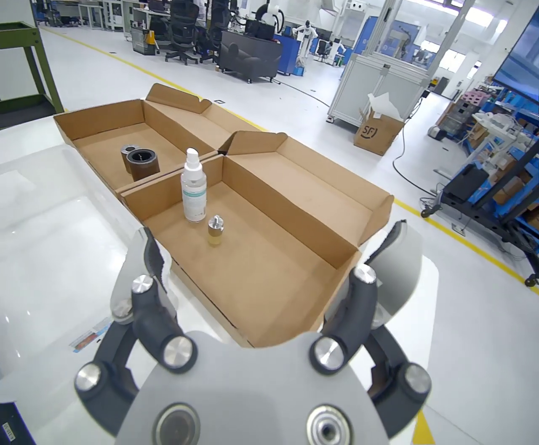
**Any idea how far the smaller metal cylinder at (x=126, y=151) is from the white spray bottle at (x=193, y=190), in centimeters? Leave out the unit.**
20.5

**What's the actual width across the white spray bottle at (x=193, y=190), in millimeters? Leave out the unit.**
38

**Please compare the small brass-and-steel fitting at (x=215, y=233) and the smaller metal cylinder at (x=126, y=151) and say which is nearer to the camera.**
small brass-and-steel fitting

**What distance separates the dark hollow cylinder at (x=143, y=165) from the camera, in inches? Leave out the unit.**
14.1

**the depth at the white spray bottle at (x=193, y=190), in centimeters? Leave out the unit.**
31.7

